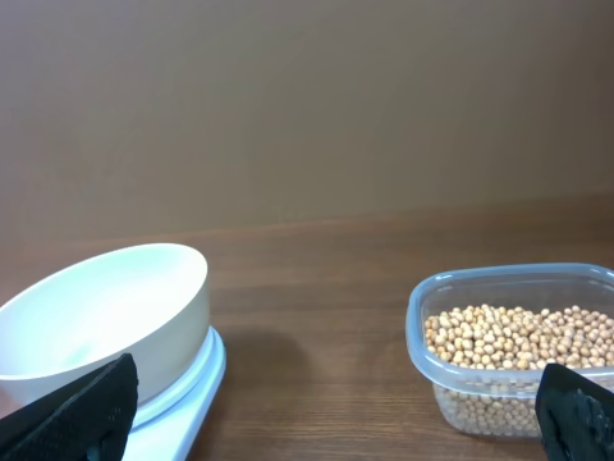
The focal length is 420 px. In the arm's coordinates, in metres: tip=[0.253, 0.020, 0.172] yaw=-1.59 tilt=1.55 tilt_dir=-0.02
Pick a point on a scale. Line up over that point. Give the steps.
Scale: at (168, 421)
Going straight down, the gripper lands: below the picture
Error right in the picture ~ -0.149 m
Error up in the picture ~ 0.139 m
Picture right, in the arm's axes = (cos(yaw), sin(yaw)) = (cos(-1.59), sin(-1.59)) = (-0.019, -1.000)
Picture up, in the arm's axes = (-sin(yaw), cos(yaw)) = (1.000, -0.019)
Move = error right * picture right + error up * picture up = -0.149 * (-0.019, -1.000) + 0.139 * (1.000, -0.019) = (0.142, 0.146) m
Target = tip + move = (0.253, 0.020) + (0.142, 0.146) = (0.395, 0.166) m
Length of the move = sqrt(0.142**2 + 0.146**2) = 0.204 m
Lined up to begin with (within 0.02 m)? 0.204 >= 0.02, so no
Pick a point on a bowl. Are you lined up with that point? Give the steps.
Bowl: at (119, 305)
Going straight down, the gripper lands: below the picture
Error right in the picture ~ -0.227 m
Error up in the picture ~ 0.249 m
Picture right, in the arm's axes = (cos(yaw), sin(yaw)) = (cos(-1.59), sin(-1.59)) = (-0.019, -1.000)
Picture up, in the arm's axes = (-sin(yaw), cos(yaw)) = (1.000, -0.019)
Move = error right * picture right + error up * picture up = -0.227 * (-0.019, -1.000) + 0.249 * (1.000, -0.019) = (0.253, 0.222) m
Target = tip + move = (0.253, 0.020) + (0.253, 0.222) = (0.506, 0.242) m
Length of the move = sqrt(0.253**2 + 0.222**2) = 0.337 m
Lined up (within 0.02 m)? 0.337 >= 0.02, so no
